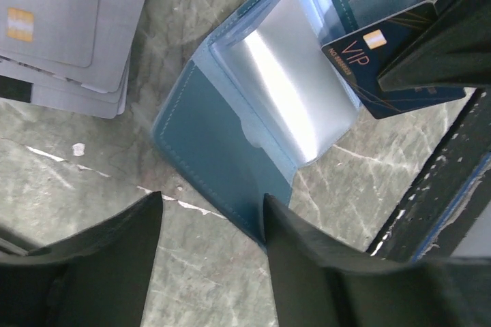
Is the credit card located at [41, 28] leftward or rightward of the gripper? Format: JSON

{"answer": "left"}

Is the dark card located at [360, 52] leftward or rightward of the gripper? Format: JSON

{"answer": "right"}

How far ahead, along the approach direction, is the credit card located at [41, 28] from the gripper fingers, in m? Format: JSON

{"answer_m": 0.036}

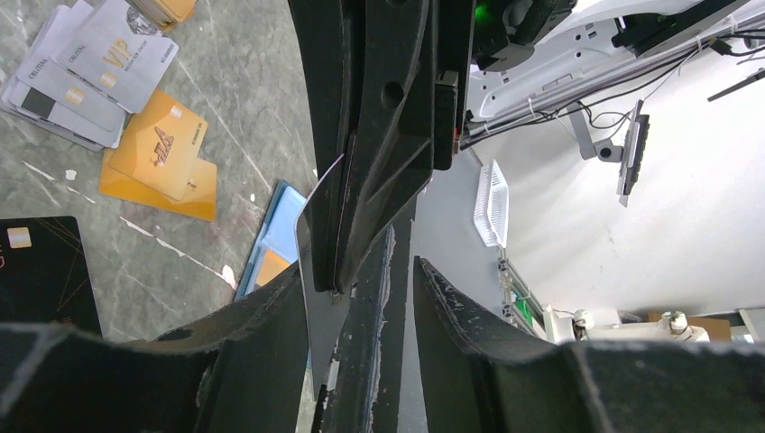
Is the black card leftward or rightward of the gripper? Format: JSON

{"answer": "left"}

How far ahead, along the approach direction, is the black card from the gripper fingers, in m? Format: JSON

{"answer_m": 0.020}

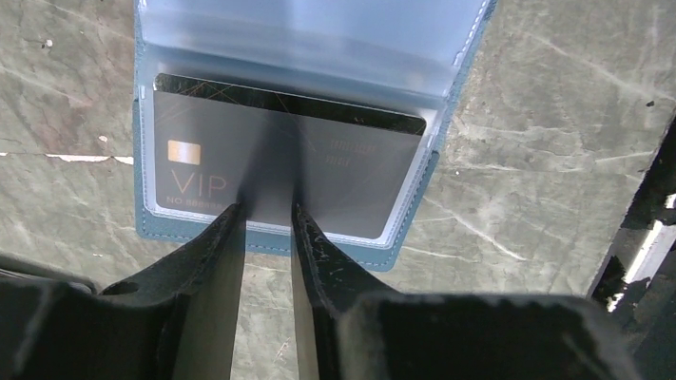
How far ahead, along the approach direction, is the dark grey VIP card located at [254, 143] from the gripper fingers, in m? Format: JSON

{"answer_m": 0.011}

